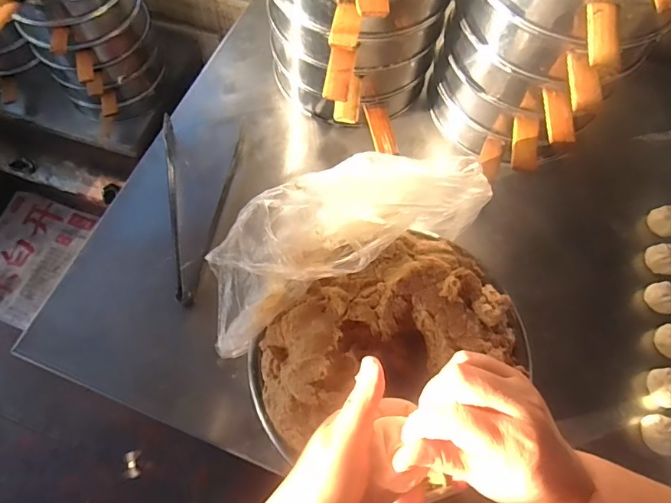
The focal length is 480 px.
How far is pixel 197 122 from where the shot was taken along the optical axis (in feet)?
2.400

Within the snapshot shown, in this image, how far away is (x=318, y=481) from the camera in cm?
28.1

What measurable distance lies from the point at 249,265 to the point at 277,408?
5.39 inches

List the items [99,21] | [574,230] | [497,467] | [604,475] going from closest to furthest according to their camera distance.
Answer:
[497,467] → [604,475] → [574,230] → [99,21]

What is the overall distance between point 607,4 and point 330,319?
400 millimetres

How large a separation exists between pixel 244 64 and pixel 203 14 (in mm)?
531

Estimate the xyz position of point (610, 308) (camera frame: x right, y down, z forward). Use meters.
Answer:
(0.362, 0.075, 0.639)

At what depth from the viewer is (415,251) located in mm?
516

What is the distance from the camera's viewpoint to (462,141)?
2.344 feet

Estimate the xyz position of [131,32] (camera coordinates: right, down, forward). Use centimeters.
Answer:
(-42.3, -45.4, 100.4)

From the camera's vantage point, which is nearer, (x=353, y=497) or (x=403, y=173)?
(x=353, y=497)

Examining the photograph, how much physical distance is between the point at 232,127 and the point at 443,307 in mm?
446

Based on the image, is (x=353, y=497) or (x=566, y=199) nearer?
(x=353, y=497)

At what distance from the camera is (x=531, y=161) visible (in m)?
0.586

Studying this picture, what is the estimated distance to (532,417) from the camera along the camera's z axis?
273 mm

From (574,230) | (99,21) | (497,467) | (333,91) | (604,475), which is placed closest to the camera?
(497,467)

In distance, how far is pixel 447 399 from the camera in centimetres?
27.7

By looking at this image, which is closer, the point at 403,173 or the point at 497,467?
the point at 497,467

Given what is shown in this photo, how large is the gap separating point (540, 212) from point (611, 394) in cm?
25.4

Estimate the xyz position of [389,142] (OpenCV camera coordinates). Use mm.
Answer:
(75, -150, 666)

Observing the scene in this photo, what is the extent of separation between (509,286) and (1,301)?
55.33 inches

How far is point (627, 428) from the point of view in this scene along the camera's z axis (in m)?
0.578

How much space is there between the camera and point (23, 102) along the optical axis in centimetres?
121.4
